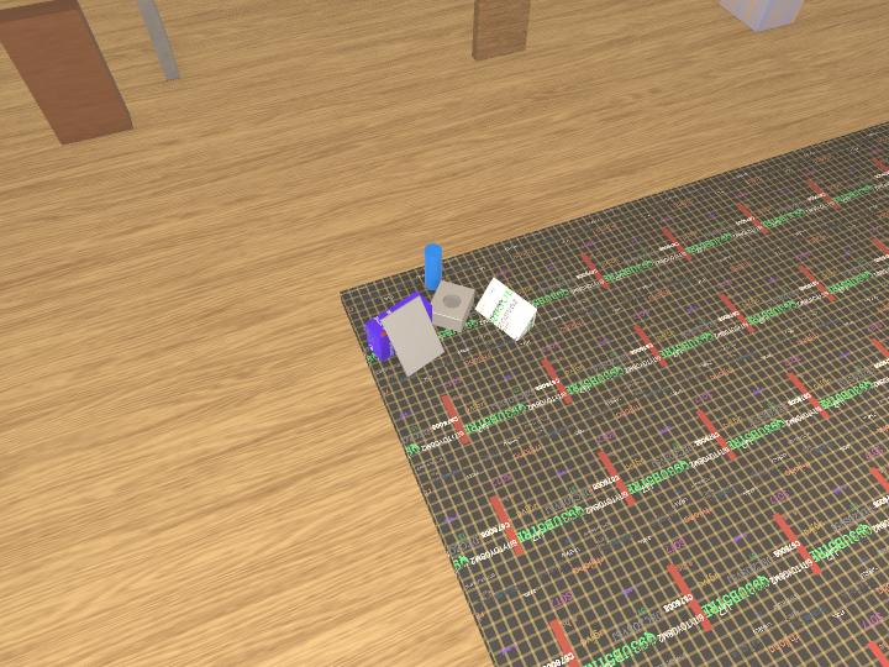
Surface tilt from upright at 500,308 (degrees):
41
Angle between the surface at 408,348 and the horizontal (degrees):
54
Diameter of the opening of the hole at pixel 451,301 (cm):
3
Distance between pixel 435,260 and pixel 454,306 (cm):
8
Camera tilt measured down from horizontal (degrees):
55
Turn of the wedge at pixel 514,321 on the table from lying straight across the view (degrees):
45
